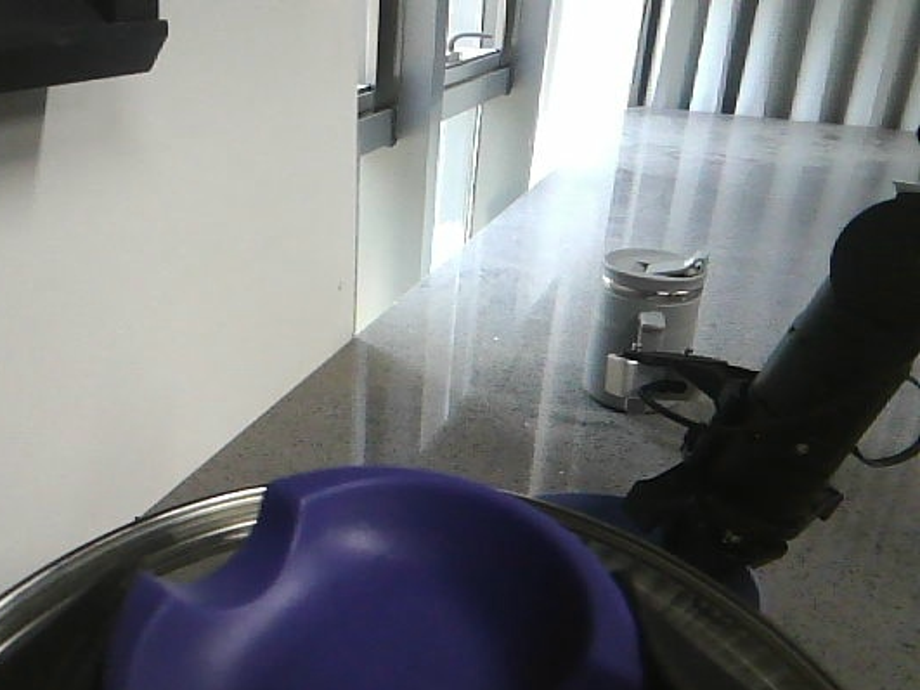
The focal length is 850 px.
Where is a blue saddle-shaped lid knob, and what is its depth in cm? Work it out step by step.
Pixel: (409, 659)
Edges: (110, 650), (638, 650)
Apparent size = 638 - 110 = 528 px
Actual size ≈ 5.6 cm
Depth = focal length × actual size / apparent size = 850 × 5.6 / 528 = 9.0 cm
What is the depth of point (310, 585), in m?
0.102
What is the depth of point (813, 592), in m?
0.555
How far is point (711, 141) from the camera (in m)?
1.924
